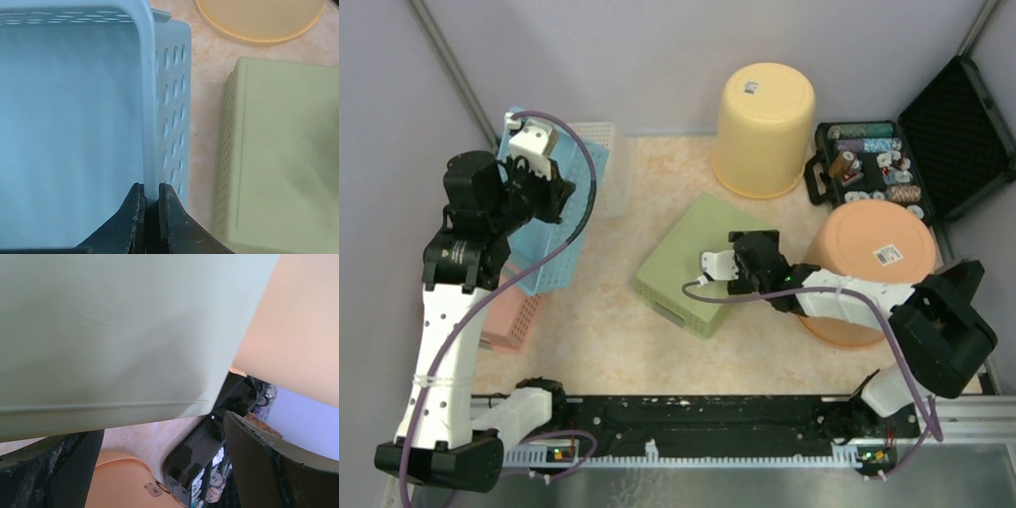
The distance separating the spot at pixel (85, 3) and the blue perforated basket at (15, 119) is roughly 134 mm.
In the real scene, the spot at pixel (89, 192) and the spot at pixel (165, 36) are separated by 130 mm, point to point.
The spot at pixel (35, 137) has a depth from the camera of 218 mm.
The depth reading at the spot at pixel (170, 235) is 86 mm.
